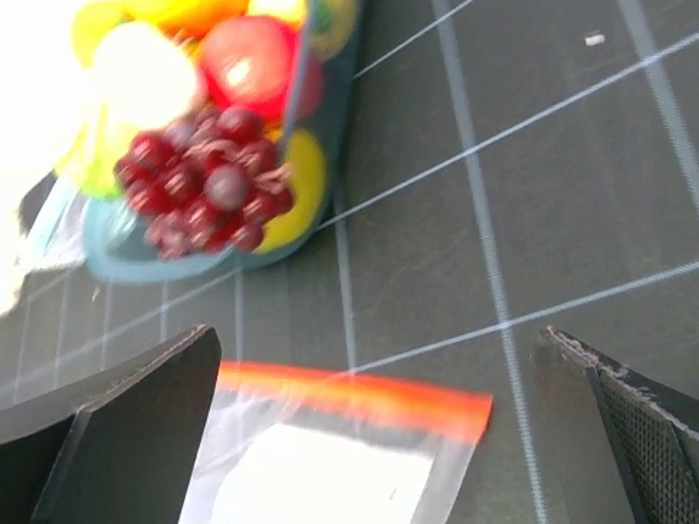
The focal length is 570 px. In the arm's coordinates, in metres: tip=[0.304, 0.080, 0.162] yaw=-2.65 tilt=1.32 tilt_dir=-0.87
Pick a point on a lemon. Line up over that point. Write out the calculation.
Lemon: pixel (305, 159)
Where the gripper would land: (584, 404)
Offset right in the image ≈ -0.132 m
Offset up in the image ≈ 0.154 m
Image right, in the arm's axes = (cos(yaw), sin(yaw)) = (cos(-2.65), sin(-2.65)) = (-0.882, -0.472)
Image up, in the arm's axes = (-sin(yaw), cos(yaw)) = (0.472, -0.882)
Move = offset right · image right + offset up · image up = -0.132 · (-0.882, -0.472) + 0.154 · (0.472, -0.882) = (0.189, -0.074) m
Target = tip + move = (0.304, 0.080) + (0.189, -0.074) = (0.493, 0.006) m
Length of the move = √(0.189² + (-0.074)²) = 0.203 m
Lined up already (within 0.02 m)? 0.203 ≥ 0.02, so no
